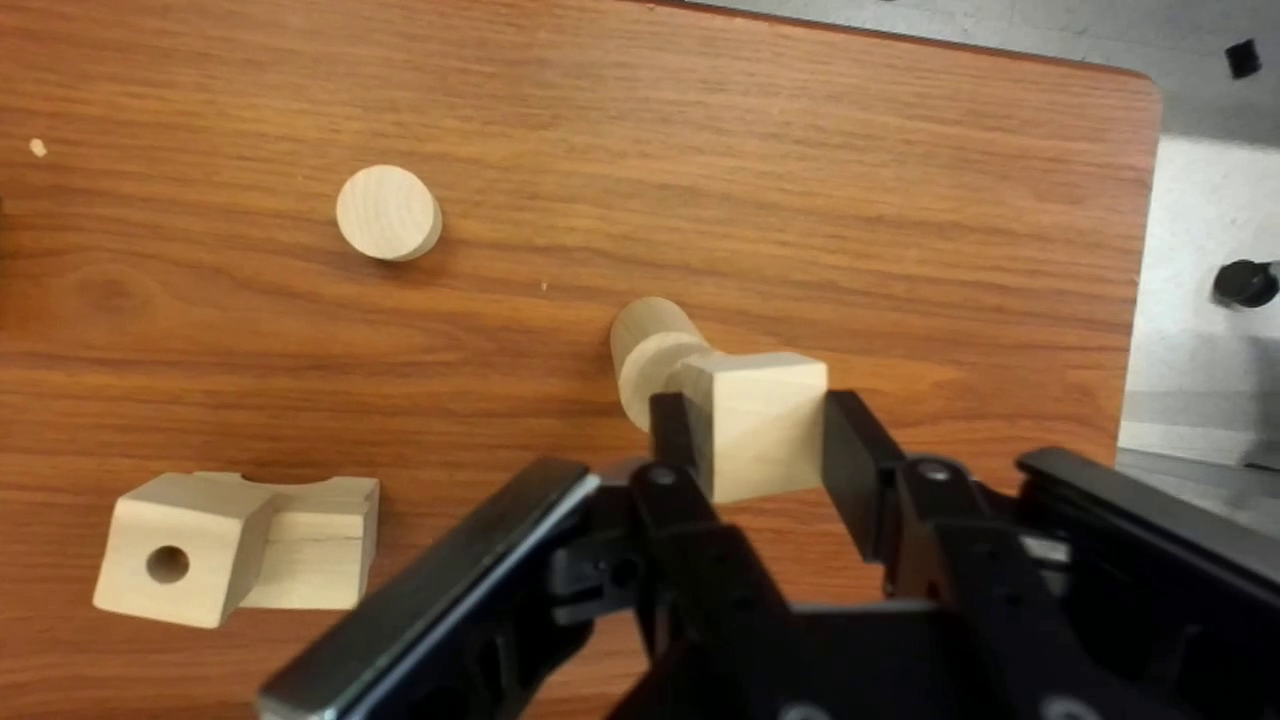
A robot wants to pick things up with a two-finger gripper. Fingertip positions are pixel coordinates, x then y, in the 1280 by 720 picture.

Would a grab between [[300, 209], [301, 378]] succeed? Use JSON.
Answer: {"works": false, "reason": "misses"}

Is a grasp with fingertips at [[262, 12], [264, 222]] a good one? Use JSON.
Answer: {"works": false, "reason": "misses"}

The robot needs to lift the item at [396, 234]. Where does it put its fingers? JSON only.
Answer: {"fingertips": [[364, 285], [435, 155]]}

